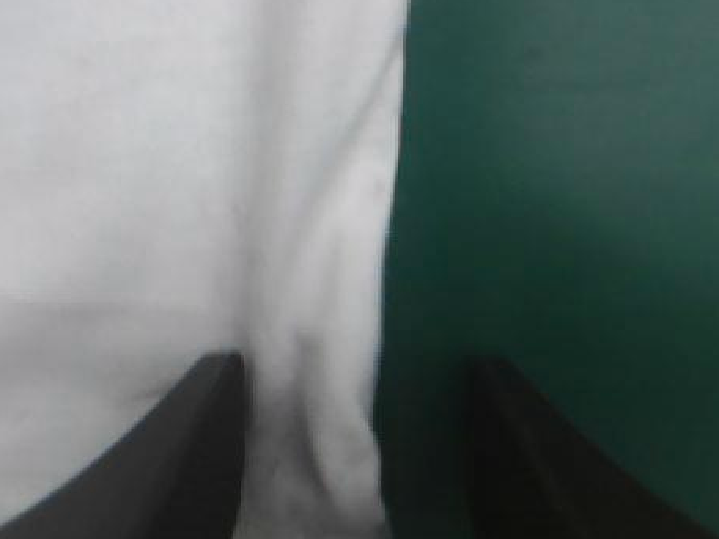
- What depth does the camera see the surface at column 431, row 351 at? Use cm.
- 12.3 centimeters
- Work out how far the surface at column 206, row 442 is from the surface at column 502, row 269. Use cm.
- 5.0 centimeters
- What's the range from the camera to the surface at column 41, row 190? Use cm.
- 11.7 centimeters
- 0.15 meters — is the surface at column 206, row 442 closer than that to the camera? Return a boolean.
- true
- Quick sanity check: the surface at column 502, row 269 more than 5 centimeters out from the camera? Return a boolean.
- true
